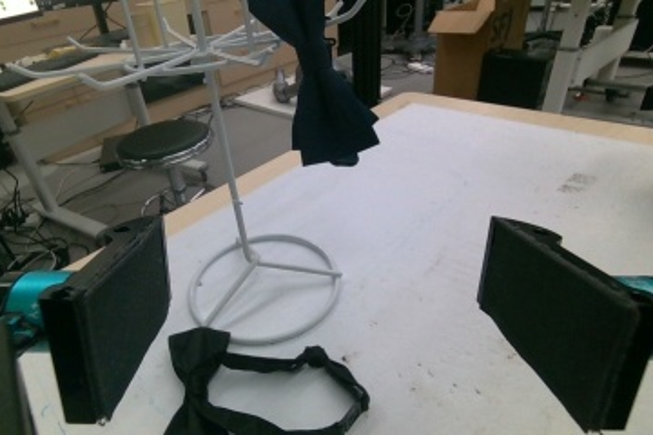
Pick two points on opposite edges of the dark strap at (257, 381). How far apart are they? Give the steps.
Actual size: about 11.8 cm
Endpoints: (182, 381), (356, 381)
Size in pixels = 356 - 182 = 174 px
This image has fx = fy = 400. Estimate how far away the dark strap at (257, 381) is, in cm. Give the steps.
Distance = focal length * actual size / size in pixels = 400 * 11.8 / 174 = 27.1 cm
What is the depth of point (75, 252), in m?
1.556
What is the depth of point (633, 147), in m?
0.486
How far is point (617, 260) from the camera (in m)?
0.336
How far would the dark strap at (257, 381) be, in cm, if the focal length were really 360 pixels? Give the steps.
Distance = focal length * actual size / size in pixels = 360 * 11.8 / 174 = 24.4 cm
